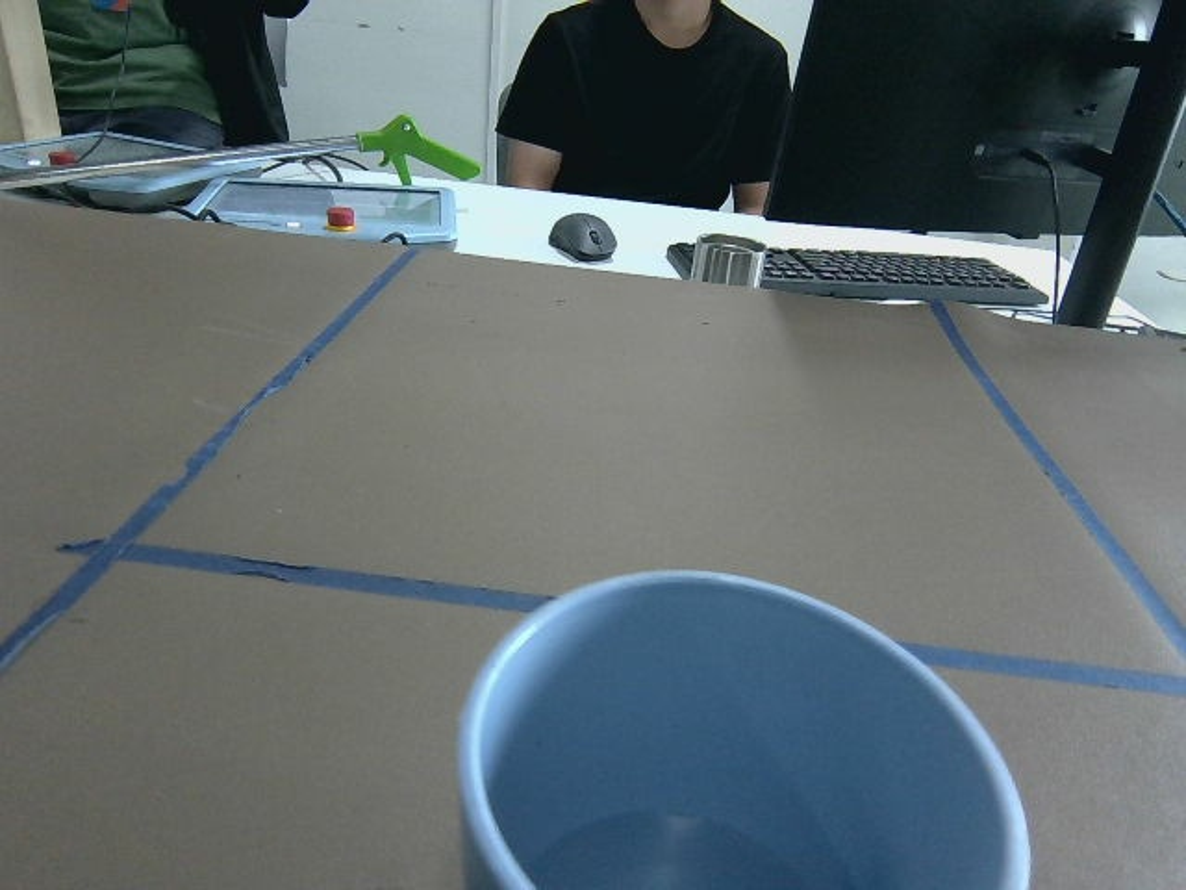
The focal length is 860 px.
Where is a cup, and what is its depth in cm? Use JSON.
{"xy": [690, 731], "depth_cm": 16.9}
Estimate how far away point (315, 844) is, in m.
0.215
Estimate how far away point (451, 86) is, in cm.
238.4
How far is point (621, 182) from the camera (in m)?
1.483
